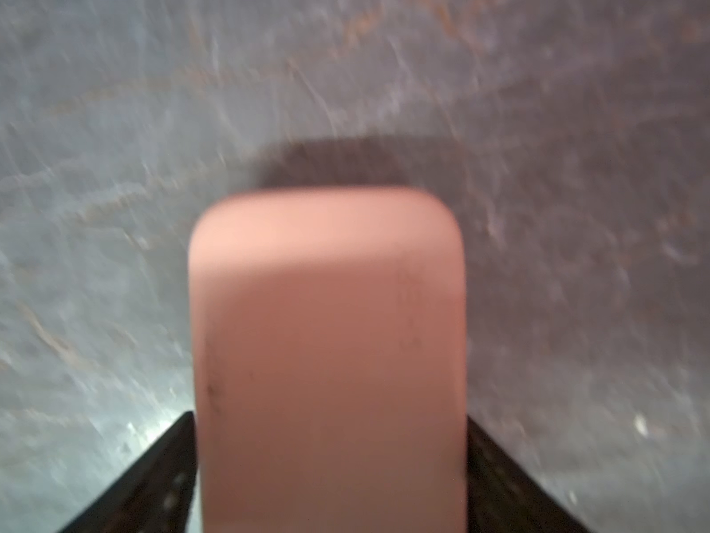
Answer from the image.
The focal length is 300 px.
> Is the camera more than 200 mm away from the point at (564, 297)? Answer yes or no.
No
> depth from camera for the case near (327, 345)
~73 mm
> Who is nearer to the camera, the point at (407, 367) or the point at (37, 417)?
The point at (407, 367)
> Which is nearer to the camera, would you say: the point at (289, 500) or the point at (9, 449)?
The point at (289, 500)
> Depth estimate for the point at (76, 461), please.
~98 mm
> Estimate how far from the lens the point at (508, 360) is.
~109 mm
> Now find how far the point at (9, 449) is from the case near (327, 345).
~129 mm
